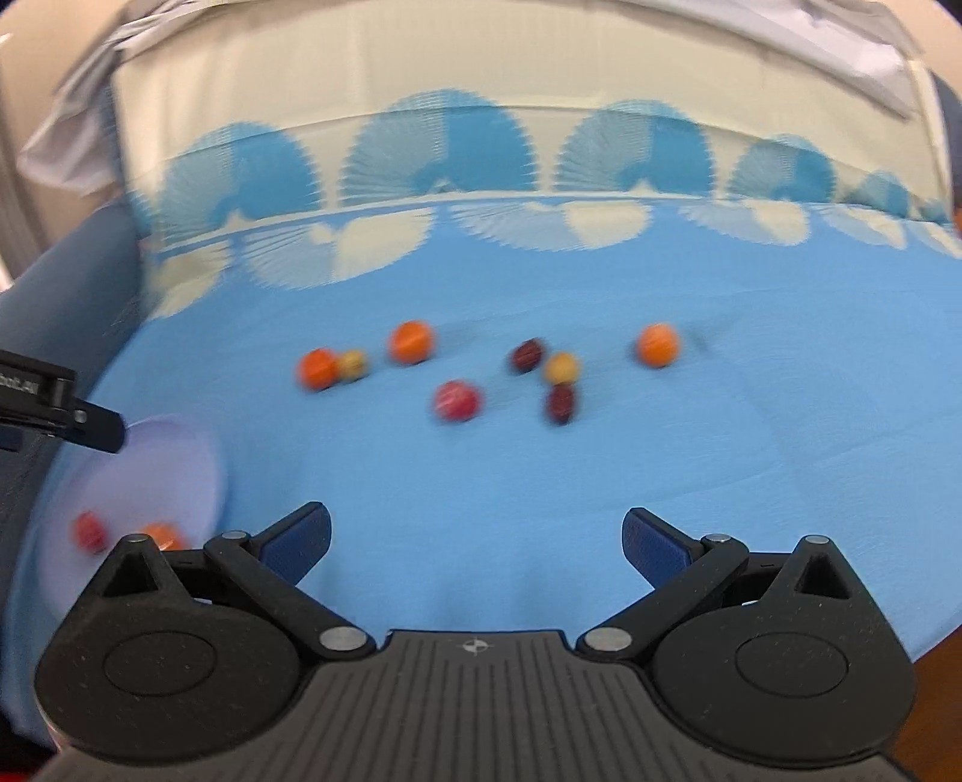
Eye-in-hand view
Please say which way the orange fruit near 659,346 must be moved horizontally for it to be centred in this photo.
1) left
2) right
1
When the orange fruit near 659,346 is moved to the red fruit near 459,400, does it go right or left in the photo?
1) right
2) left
2
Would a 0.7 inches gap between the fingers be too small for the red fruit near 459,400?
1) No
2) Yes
2
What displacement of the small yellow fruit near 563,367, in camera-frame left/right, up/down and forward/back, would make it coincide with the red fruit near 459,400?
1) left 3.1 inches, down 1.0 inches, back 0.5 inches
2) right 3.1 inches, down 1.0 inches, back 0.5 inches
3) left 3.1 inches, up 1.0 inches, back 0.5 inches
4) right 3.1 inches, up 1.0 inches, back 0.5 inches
1
